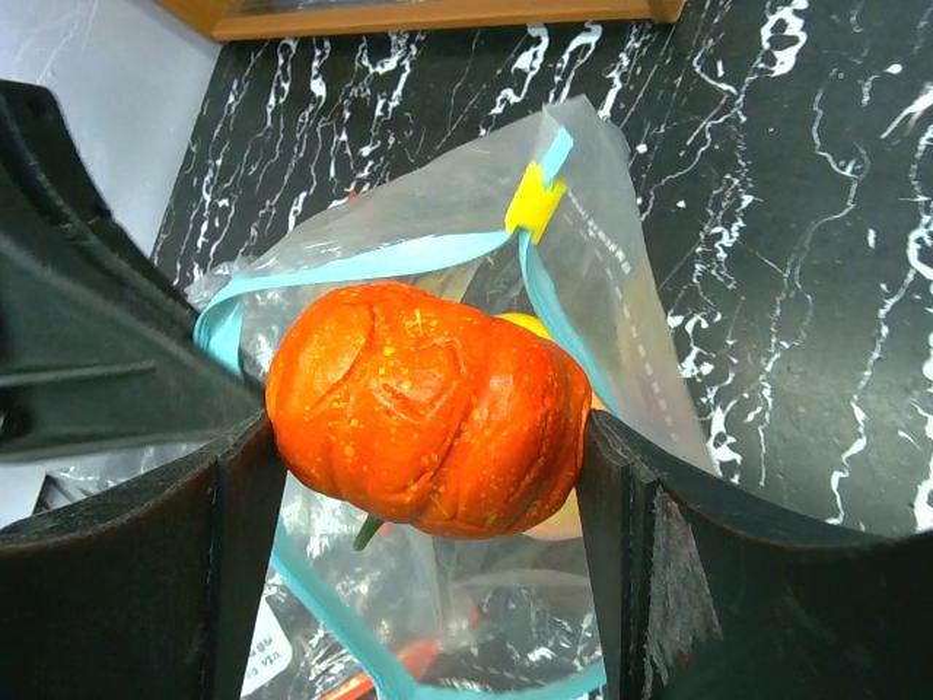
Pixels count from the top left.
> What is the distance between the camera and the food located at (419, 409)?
Around 11.7 cm.
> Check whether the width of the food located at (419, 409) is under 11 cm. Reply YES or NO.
YES.
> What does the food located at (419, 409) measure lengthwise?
Around 7.5 cm.
